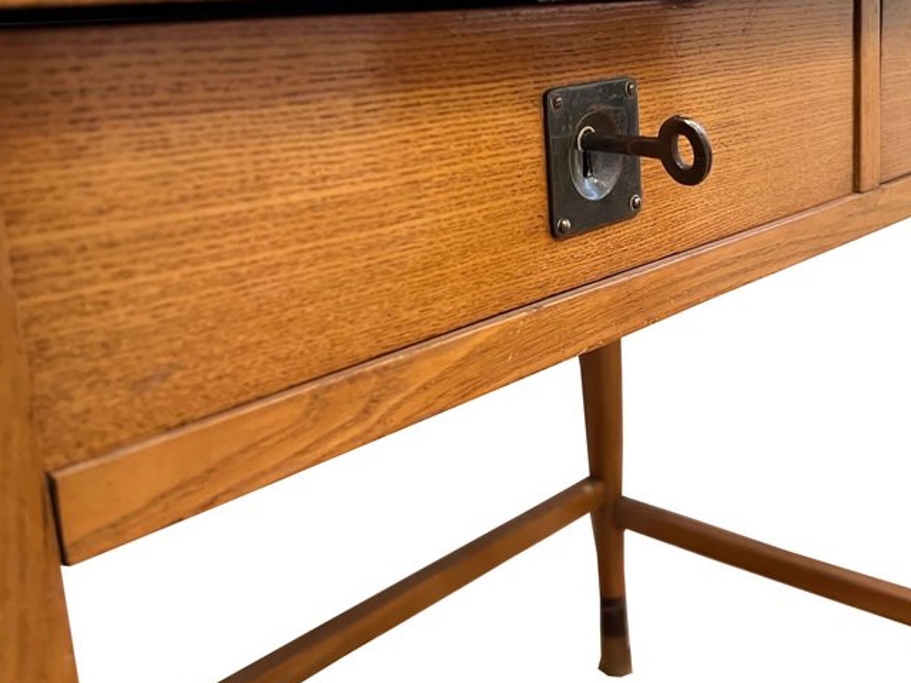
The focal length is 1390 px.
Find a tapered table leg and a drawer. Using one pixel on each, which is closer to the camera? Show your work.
Tapered table leg: pixel (605, 516), depth ≈ 149.7 cm
Drawer: pixel (361, 181), depth ≈ 51.8 cm
Compare the depths: 51.8 < 149.7
Answer: drawer
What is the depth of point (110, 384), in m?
0.463
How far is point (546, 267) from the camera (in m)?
0.596
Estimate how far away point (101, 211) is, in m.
0.454
